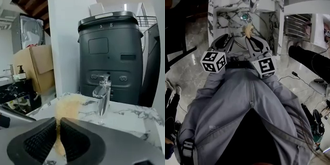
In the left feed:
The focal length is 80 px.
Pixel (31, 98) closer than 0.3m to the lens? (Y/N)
N

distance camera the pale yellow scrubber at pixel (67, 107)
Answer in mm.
I'd say 112mm.

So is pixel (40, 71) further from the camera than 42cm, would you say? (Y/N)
Y

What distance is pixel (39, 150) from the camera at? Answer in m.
Around 0.061m.

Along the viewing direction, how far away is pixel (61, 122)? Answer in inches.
3.9in or so.

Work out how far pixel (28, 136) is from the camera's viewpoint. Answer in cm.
I'd say 5.0cm.

